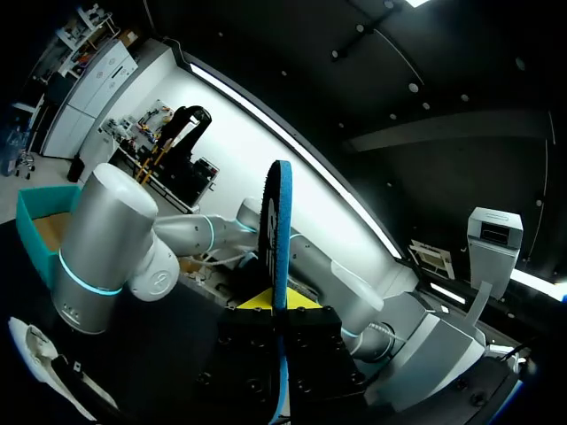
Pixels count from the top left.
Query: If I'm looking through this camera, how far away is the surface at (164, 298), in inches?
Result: 24.4 inches
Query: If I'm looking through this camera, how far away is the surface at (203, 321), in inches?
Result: 26.8 inches
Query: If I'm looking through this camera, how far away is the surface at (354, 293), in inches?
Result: 11.6 inches
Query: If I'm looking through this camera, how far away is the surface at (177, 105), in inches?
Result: 98.1 inches
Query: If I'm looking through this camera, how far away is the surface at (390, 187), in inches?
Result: 131.5 inches
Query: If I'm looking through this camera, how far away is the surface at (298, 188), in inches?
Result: 131.3 inches
